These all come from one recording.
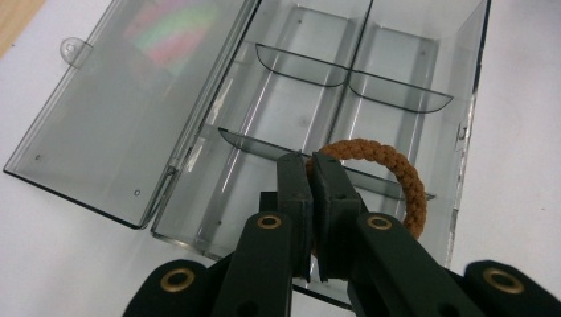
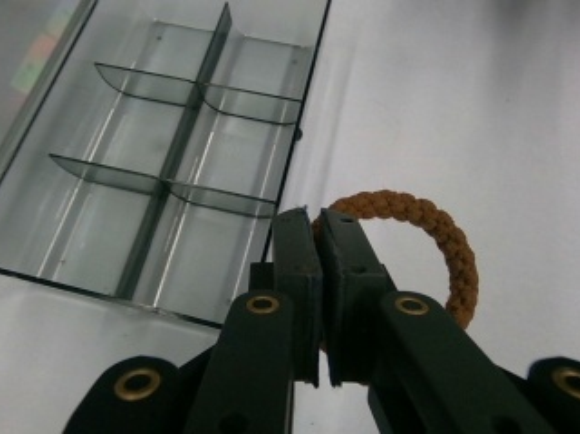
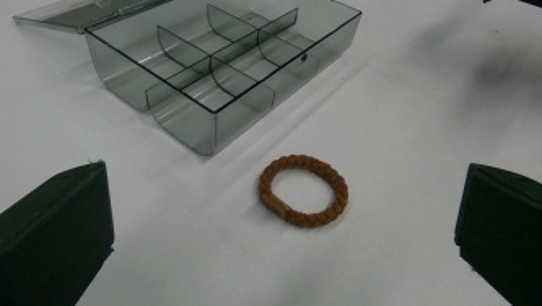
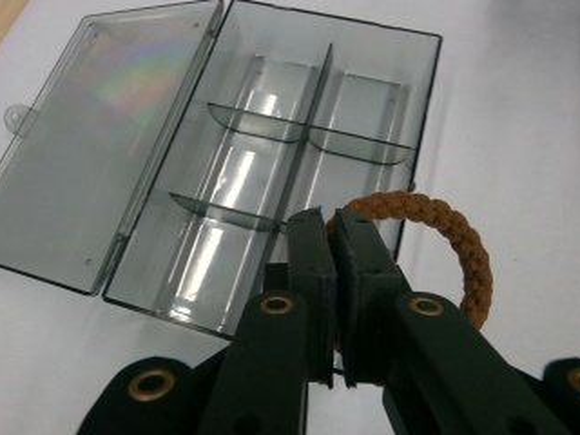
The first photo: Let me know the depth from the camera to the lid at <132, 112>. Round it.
8 inches.

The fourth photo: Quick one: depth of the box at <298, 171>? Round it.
9 inches.

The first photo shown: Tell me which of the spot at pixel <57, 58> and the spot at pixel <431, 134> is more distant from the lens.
The spot at pixel <57, 58>.

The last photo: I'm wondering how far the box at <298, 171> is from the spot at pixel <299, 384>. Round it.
8 inches.

